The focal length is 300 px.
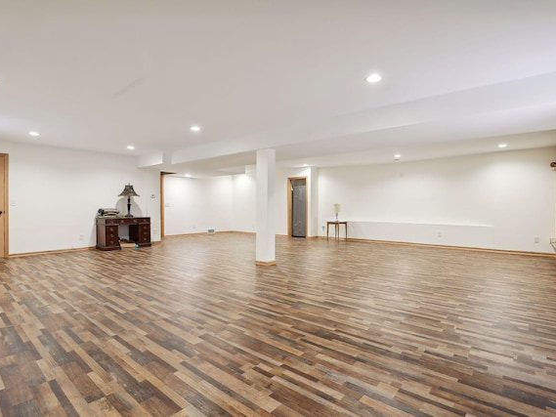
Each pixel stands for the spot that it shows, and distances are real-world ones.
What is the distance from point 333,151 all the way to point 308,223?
506 centimetres

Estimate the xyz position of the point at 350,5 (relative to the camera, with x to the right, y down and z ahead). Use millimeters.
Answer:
(504, -1417, 2098)

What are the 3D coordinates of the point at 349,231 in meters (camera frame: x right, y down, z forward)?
(2.40, 0.79, 10.11)

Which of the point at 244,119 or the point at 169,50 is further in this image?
the point at 244,119

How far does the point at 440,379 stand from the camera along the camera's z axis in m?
1.99

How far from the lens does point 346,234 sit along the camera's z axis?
10.1 m

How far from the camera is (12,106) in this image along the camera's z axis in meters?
4.27

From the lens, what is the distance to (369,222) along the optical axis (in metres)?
9.74

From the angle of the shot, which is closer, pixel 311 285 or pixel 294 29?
pixel 294 29

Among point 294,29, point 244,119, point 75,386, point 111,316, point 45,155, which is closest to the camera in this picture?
point 75,386

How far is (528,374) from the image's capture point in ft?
6.76

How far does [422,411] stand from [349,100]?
347cm

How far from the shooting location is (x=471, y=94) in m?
3.63

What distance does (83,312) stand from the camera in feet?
10.5

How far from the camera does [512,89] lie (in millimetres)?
3397

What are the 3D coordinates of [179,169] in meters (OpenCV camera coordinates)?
(-3.06, -1.21, 9.29)

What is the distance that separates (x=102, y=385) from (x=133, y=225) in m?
7.61

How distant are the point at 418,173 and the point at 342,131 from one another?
534 cm

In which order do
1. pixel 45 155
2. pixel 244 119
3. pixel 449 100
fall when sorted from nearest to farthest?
pixel 449 100 → pixel 244 119 → pixel 45 155

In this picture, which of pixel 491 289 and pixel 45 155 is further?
pixel 45 155

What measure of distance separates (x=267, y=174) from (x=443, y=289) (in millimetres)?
3453

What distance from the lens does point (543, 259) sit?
21.4 feet

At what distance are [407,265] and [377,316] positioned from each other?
3.12 meters
